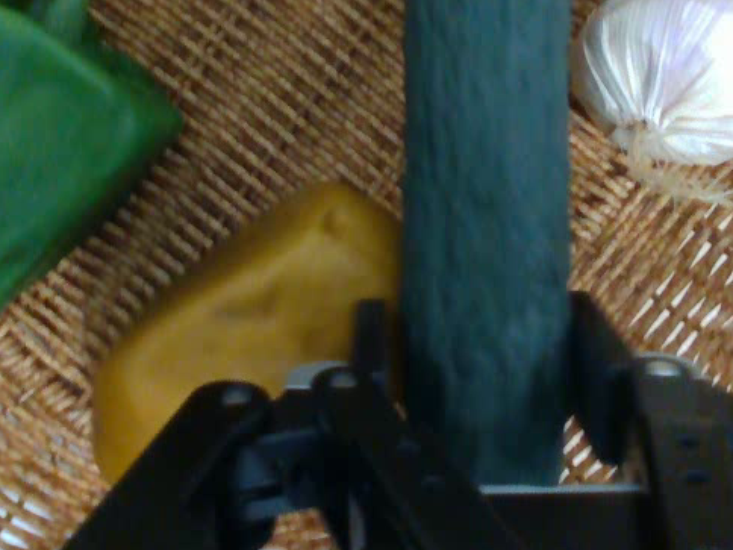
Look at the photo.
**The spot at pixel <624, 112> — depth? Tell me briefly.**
About 218 millimetres from the camera.

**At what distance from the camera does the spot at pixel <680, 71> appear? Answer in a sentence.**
I'd estimate 208 millimetres.

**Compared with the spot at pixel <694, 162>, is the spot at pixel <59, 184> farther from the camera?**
No

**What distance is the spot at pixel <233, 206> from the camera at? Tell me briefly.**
Roughly 252 millimetres.

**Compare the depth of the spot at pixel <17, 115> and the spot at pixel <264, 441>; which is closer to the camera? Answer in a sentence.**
The spot at pixel <264, 441> is nearer the lens.

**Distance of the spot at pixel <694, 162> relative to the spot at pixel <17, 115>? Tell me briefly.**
About 157 millimetres apart.

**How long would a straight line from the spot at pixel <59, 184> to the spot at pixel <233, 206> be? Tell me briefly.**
Close to 70 millimetres.

